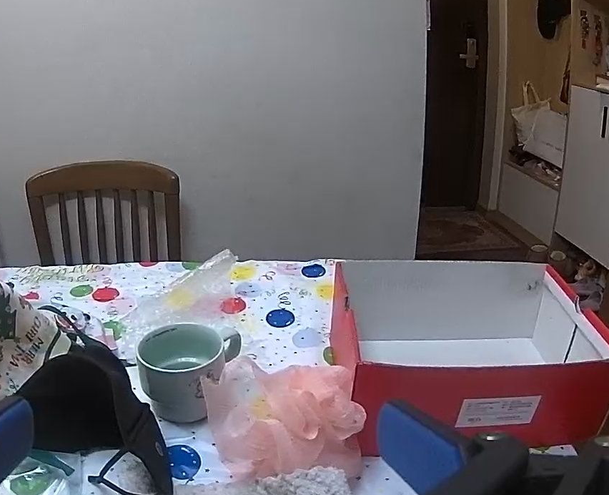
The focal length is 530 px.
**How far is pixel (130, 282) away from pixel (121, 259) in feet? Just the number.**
2.4

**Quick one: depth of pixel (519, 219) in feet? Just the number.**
10.1

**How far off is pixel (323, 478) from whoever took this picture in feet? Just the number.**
1.2

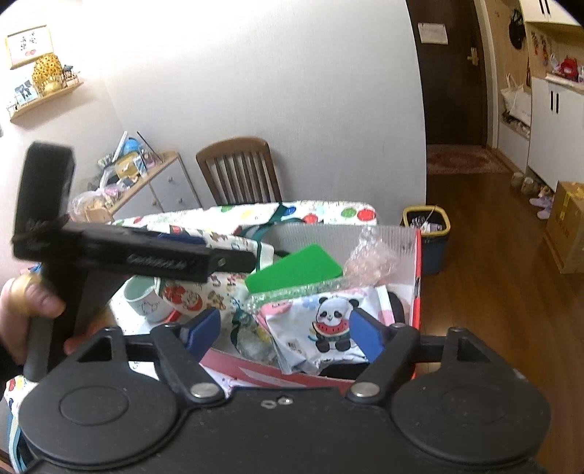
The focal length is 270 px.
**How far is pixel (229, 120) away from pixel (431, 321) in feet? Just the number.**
4.5

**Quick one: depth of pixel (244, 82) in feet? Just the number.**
3.6

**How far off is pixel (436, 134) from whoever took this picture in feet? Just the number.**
7.7

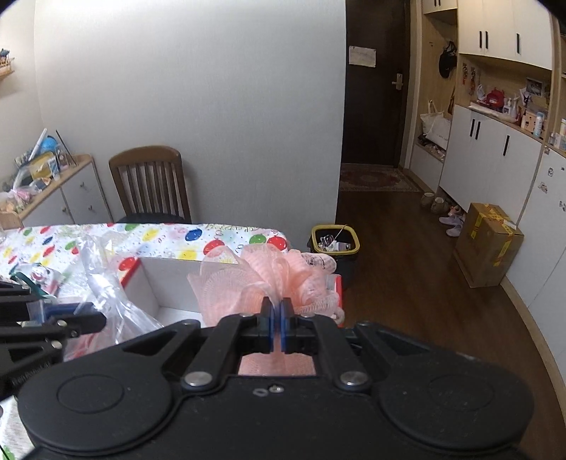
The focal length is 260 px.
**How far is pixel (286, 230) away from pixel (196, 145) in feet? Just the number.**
2.1

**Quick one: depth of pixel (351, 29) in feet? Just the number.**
6.3

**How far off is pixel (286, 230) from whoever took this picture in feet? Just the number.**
4.7

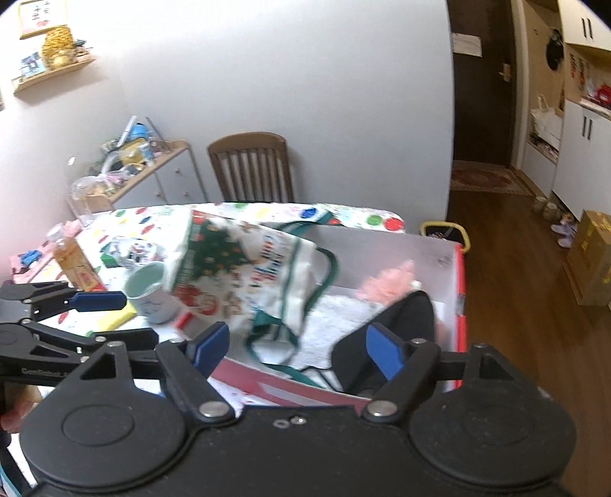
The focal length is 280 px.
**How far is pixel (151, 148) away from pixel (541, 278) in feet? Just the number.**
7.3

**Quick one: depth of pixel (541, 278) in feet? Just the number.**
4.0

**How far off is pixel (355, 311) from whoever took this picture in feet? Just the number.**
1.0

